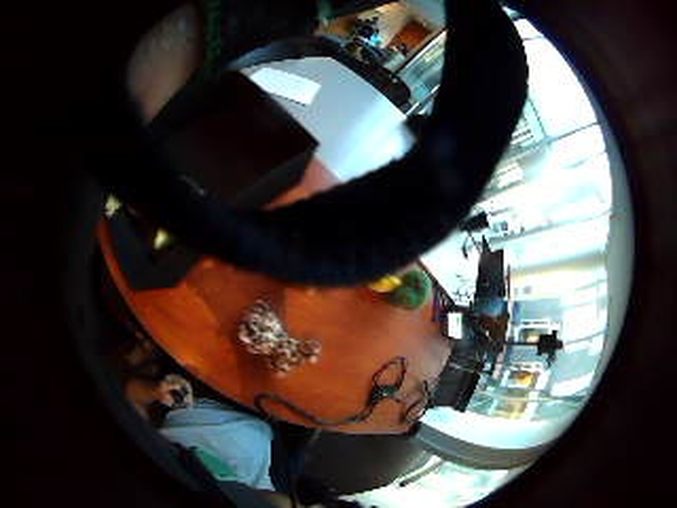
<question>Which is nearer to the camera, would you say: pixel (343, 384) or pixel (208, 316)?</question>
<answer>Pixel (208, 316).</answer>
<question>Determine the distance from pixel (295, 174) to pixel (316, 297). (in inches) No need to be exact.</question>
<answer>10in.</answer>
<question>Is it pixel (438, 312) or pixel (295, 174) that's closer to the camera?</question>
<answer>Pixel (295, 174).</answer>
<question>How far from the camera would you say pixel (248, 151) is (inches)? No need to be exact.</question>
<answer>12in.</answer>
<question>What distance separates pixel (417, 360) from the camera (inches)? No need to be exact.</question>
<answer>18in.</answer>
<question>Determine whether pixel (316, 297) is positioned at a distance of less than 8.5in from the camera.</question>
<answer>No.</answer>
<question>What distance is there between pixel (343, 384) and pixel (248, 151) (inches)? No need to be exact.</question>
<answer>25in.</answer>
